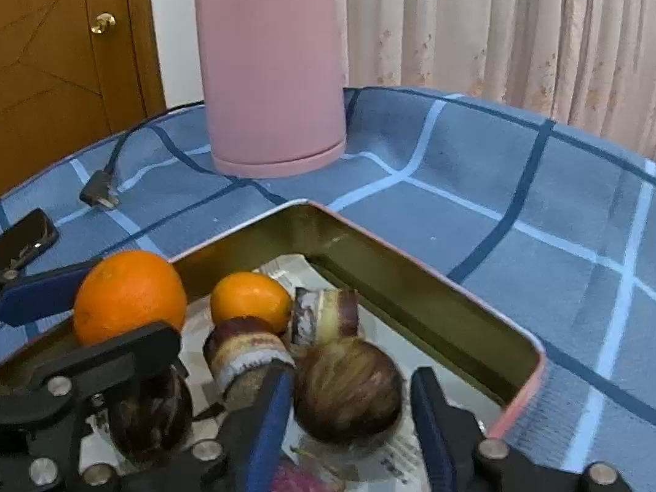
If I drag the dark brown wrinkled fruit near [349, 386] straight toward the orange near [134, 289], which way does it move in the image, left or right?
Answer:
left
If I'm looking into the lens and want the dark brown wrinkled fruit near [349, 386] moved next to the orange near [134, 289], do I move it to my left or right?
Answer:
right
